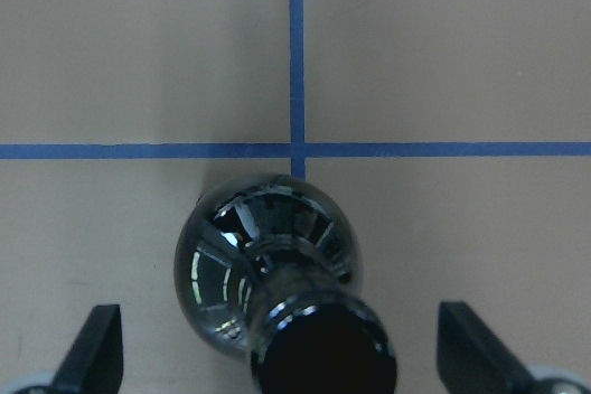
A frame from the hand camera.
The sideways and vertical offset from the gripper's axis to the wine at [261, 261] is 0 cm left and 2 cm up.
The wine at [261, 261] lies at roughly 16 cm from the camera.
